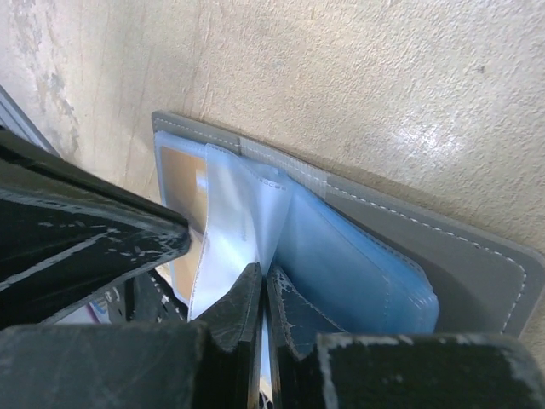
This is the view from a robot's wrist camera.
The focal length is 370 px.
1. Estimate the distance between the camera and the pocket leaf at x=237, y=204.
~0.143 m
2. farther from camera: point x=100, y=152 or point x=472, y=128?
point x=100, y=152
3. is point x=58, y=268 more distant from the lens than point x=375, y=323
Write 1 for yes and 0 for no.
1
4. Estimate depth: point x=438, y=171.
~0.092 m
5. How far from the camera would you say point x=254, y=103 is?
~0.131 m
